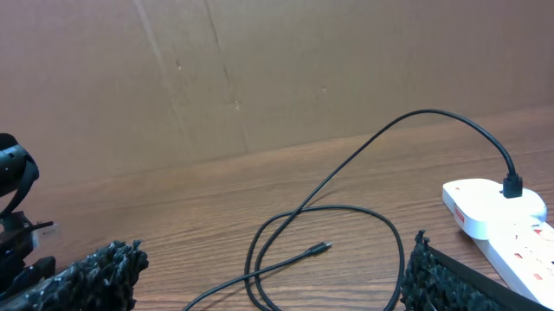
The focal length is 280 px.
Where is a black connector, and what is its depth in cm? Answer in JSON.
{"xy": [512, 191], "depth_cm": 26.0}
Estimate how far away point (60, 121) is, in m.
0.692
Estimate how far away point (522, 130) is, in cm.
47.6
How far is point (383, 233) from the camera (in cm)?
34.2
